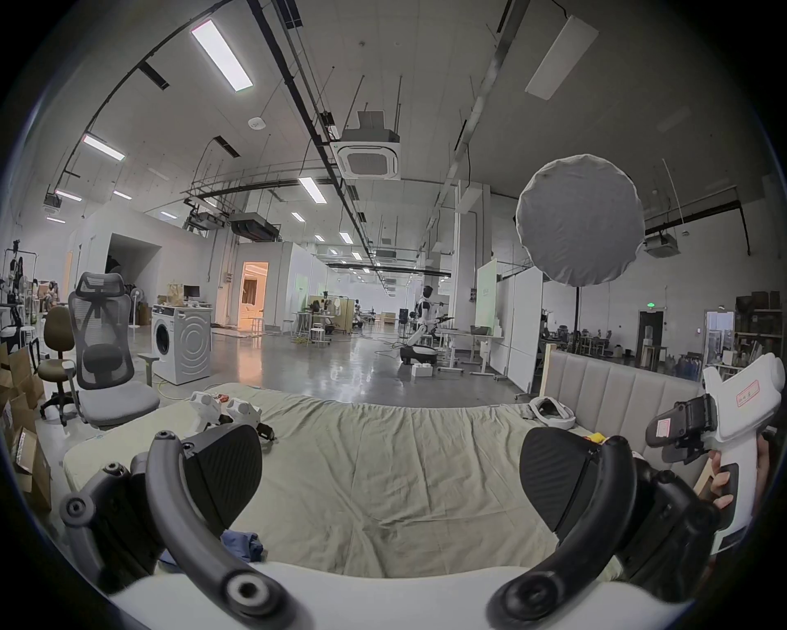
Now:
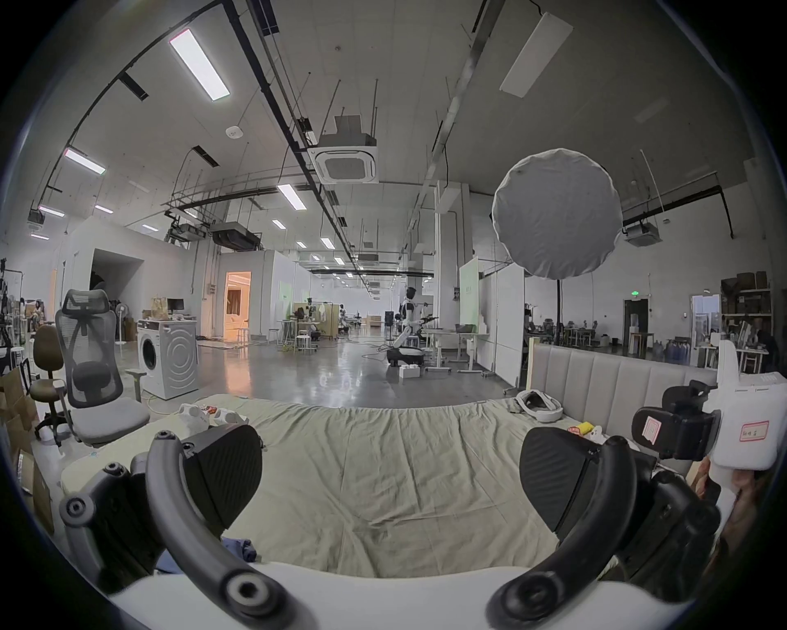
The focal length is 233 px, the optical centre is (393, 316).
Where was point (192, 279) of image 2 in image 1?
[208, 267]
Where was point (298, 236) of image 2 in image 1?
[317, 229]
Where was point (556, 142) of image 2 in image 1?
[578, 147]
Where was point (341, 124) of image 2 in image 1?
[364, 119]
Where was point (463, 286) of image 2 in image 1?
[480, 288]
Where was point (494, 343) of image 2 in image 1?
[508, 347]
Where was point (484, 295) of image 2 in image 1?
[501, 298]
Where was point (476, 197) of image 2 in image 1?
[496, 199]
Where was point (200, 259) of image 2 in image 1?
[218, 248]
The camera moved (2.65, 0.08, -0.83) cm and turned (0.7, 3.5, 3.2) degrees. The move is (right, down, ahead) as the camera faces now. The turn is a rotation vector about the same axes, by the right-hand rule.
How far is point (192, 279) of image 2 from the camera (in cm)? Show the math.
Match in image 1: (208, 267)
Lens distortion: too large to triangulate
Depth ≈ 551.1 cm
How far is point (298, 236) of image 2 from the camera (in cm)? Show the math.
Match in image 1: (317, 229)
Lens distortion: too large to triangulate
Depth ≈ 770.9 cm
